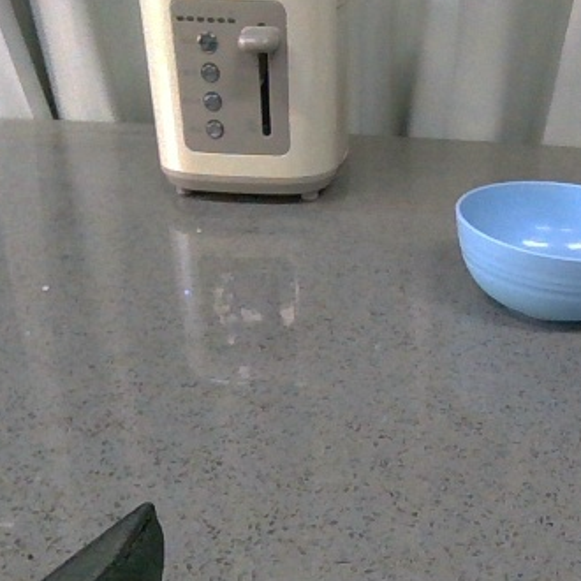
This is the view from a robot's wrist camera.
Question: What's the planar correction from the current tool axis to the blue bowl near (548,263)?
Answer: The in-plane displacement from the gripper axis to the blue bowl near (548,263) amounts to 3.1 in right and 2.4 in down.

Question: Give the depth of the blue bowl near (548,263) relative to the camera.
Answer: About 14.5 in.

